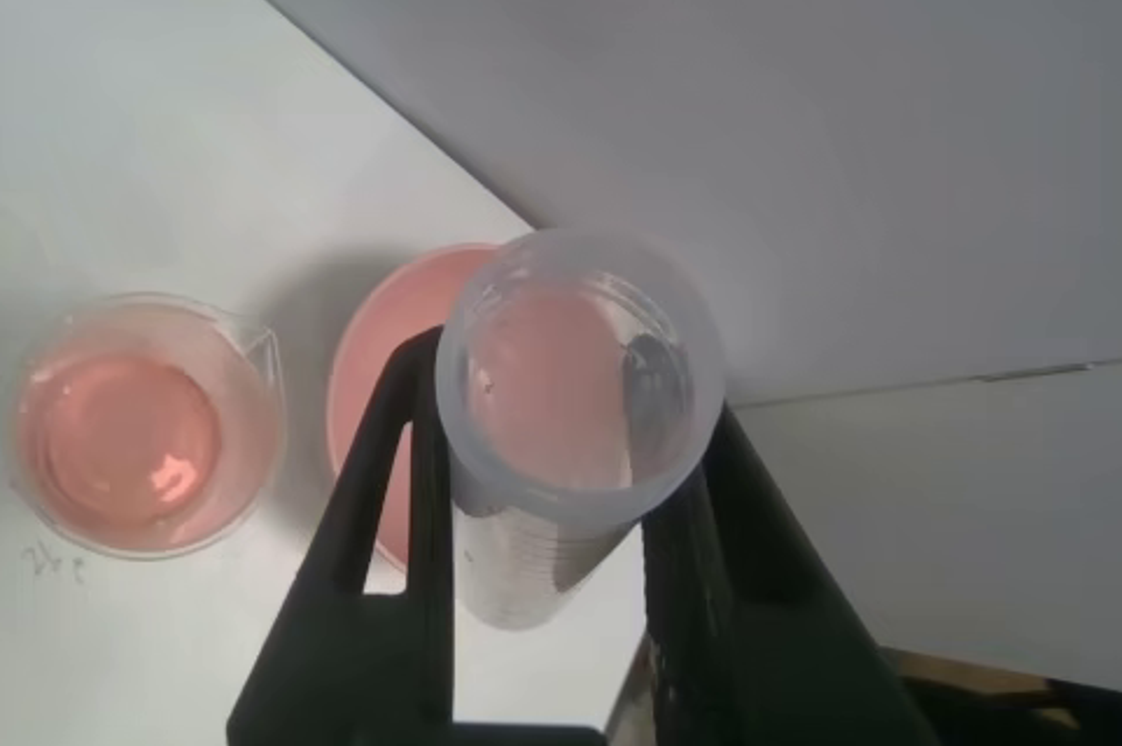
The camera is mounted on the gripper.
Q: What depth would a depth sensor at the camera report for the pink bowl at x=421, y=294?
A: roughly 0.332 m
